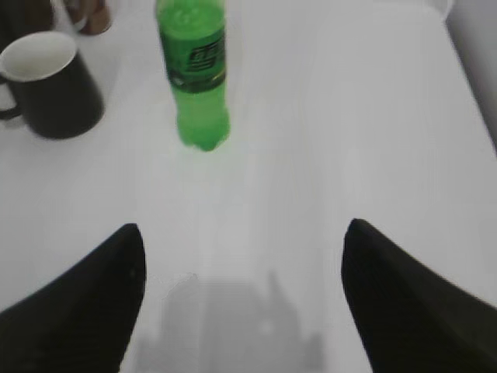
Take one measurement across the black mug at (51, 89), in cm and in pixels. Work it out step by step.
Real size ≈ 11.8 cm
Opposite edges: (51, 32), (51, 137)
Apparent size = 137 − 32 = 105 px
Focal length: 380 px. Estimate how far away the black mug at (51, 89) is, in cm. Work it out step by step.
Depth = focal length × real size ÷ apparent size = 380 × 11.8 ÷ 105 = 42.7 cm
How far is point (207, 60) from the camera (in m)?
0.309
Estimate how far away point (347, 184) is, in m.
0.404
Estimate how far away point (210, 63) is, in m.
0.312
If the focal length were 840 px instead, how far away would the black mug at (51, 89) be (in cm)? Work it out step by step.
Depth = focal length × real size ÷ apparent size = 840 × 11.8 ÷ 105 = 94.4 cm
